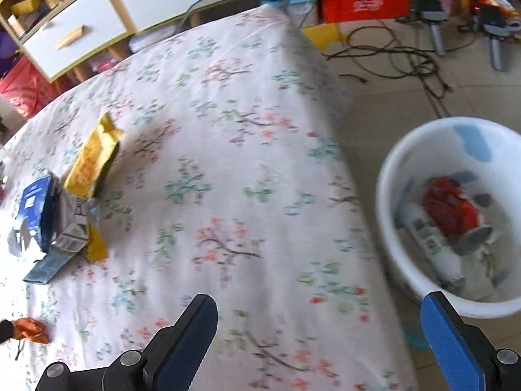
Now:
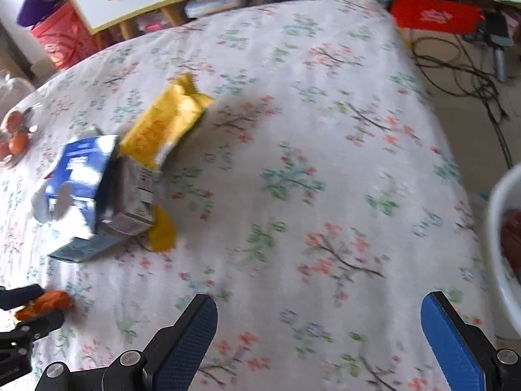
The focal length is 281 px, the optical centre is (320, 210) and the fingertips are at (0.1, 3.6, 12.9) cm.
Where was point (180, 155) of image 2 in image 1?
[108, 182]
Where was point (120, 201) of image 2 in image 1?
[60, 226]
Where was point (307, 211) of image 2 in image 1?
[198, 211]
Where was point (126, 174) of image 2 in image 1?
[64, 204]
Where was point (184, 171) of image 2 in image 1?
[112, 194]
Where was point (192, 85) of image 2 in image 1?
[111, 123]
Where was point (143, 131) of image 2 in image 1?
[79, 168]
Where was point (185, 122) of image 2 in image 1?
[107, 155]
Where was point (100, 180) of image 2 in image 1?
[42, 212]
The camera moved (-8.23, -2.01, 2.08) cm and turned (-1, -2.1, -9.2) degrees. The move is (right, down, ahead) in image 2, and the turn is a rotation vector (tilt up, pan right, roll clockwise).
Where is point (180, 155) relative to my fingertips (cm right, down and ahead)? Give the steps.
In image 1: (108, 182)
Lens distortion: too large to triangulate
Depth by eye ≈ 22.3 cm
Right of the camera ≈ -12.3 cm
Down from the camera ≈ -4.9 cm
From the fingertips = (right, down, depth) - fingertips = (-12.3, -4.9, 22.3) - (0.1, 3.6, 12.9) = (-12.4, -8.5, 9.4) cm
Would closing now pinch that exact spot? no
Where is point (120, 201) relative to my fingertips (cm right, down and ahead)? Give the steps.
In image 1: (60, 226)
Lens distortion: too large to triangulate
Depth by eye ≈ 14.5 cm
Right of the camera ≈ -12.6 cm
Down from the camera ≈ -0.6 cm
From the fingertips = (right, down, depth) - fingertips = (-12.6, -0.6, 14.5) - (0.1, 3.6, 12.9) = (-12.7, -4.2, 1.6) cm
Would closing now pinch that exact spot? no
